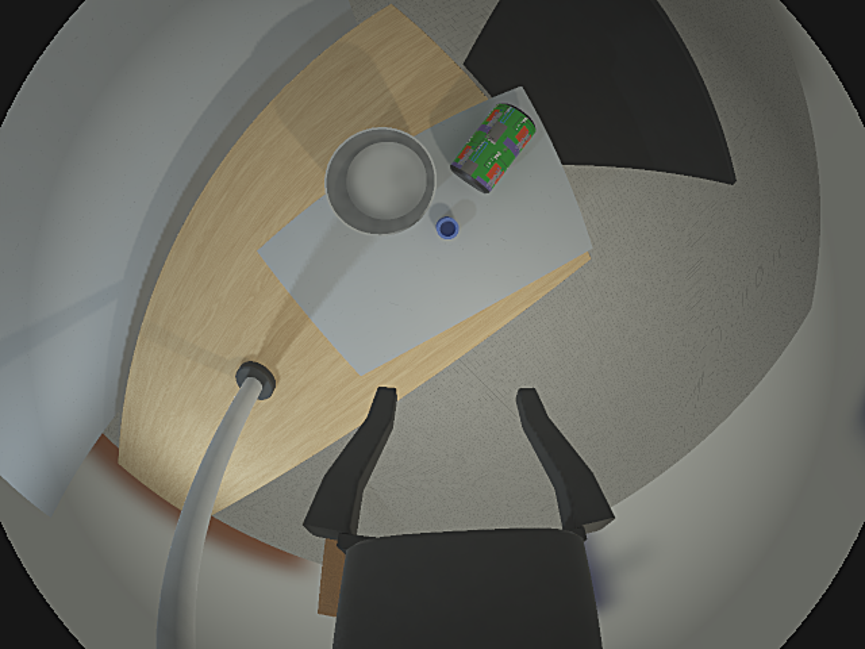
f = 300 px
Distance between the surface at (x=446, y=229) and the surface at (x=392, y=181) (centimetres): 10.8
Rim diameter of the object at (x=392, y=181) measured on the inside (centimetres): 12.4
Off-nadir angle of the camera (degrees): 29
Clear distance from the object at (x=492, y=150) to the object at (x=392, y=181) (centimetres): 2.7
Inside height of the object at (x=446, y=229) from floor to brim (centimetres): 1.5
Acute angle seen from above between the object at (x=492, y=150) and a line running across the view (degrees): 56
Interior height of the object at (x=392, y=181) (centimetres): 9.7
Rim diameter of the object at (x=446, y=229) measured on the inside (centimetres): 2.3
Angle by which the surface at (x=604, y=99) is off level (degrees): 90
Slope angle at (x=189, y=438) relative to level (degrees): 0
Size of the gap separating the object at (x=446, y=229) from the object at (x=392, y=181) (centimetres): 3.5
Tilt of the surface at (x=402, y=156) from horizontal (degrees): 1
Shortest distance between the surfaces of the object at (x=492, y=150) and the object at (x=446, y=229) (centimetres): 5.6
